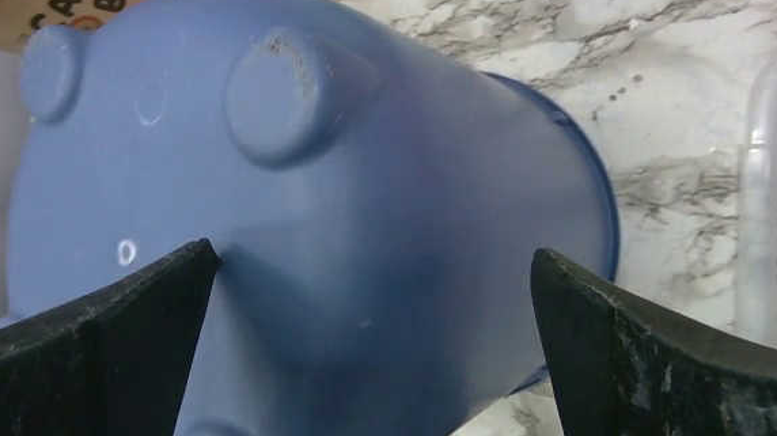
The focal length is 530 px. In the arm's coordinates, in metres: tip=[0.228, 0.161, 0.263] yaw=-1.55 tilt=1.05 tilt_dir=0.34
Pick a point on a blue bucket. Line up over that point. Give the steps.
Blue bucket: at (372, 184)
Where the gripper would land: (373, 261)
Gap right in the image ≈ 0.004 m
Gap up in the image ≈ 0.021 m
Image right, in the arm's axes = (cos(yaw), sin(yaw)) = (cos(-1.55), sin(-1.55)) = (0.021, -1.000)
Image up, in the arm's axes = (-sin(yaw), cos(yaw)) = (1.000, 0.021)
Move = gap right × image right + gap up × image up = 0.004 × (0.021, -1.000) + 0.021 × (1.000, 0.021) = (0.021, -0.004) m
Target = tip + move = (0.228, 0.161) + (0.021, -0.004) = (0.249, 0.157) m
Length of the move = √(0.021² + (-0.004)²) = 0.021 m
Lined up before moving (within 0.02 m)? 0.021 ≥ 0.02, so no
